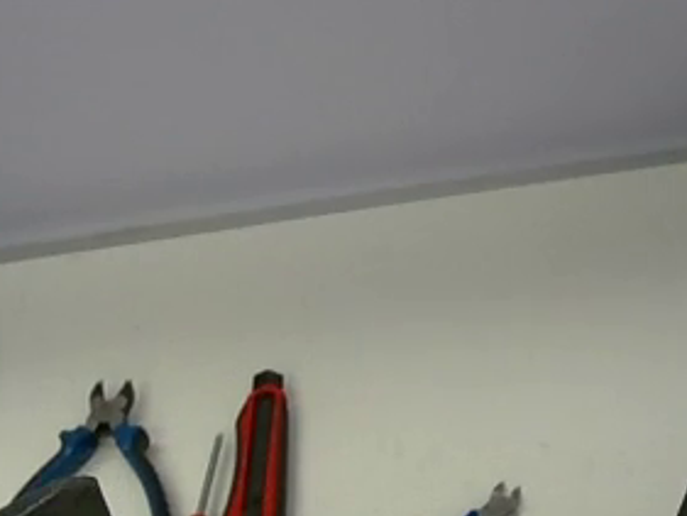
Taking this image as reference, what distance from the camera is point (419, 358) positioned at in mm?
626

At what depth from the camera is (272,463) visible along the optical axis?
0.56 meters

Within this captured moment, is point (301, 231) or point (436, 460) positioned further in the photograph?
point (301, 231)

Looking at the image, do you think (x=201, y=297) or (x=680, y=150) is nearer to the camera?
(x=201, y=297)

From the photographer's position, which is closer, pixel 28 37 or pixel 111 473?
pixel 111 473

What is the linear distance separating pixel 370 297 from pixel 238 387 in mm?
113

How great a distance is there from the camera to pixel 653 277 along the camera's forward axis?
2.137 feet

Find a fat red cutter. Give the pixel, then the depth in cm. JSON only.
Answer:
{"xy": [255, 480], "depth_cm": 55.3}

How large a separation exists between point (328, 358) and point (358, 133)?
0.613 ft

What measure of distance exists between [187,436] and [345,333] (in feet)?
0.41

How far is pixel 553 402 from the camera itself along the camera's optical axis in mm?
587

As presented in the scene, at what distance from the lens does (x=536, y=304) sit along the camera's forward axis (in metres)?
0.65

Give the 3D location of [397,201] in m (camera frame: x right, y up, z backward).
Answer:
(0.042, 0.042, -0.752)

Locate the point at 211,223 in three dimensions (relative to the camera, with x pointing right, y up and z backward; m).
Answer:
(-0.101, 0.025, -0.760)

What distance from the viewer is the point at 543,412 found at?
582 millimetres

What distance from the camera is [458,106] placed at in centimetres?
72.5

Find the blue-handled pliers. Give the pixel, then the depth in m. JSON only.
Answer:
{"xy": [138, 448], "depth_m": 0.584}

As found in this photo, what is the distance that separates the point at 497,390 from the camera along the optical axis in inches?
23.58

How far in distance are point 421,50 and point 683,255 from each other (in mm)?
232
